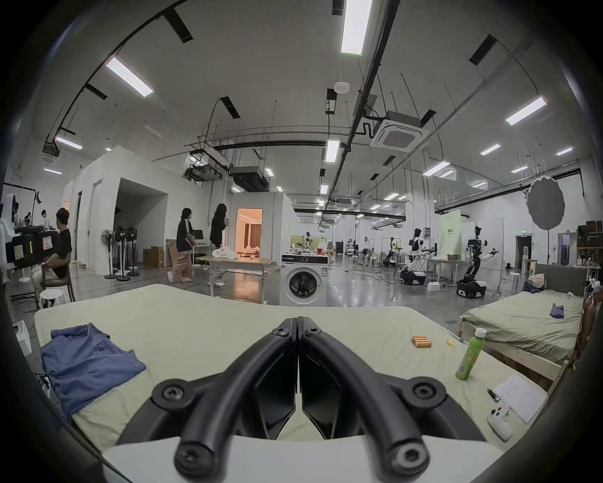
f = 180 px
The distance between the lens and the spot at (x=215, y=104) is 412.7 cm.
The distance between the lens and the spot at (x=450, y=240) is 412.9 cm.
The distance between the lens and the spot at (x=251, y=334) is 71.4 cm.
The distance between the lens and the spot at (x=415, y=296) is 322.2 cm.
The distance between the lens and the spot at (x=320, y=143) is 446.5 cm.
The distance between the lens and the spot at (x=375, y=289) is 404.6 cm.
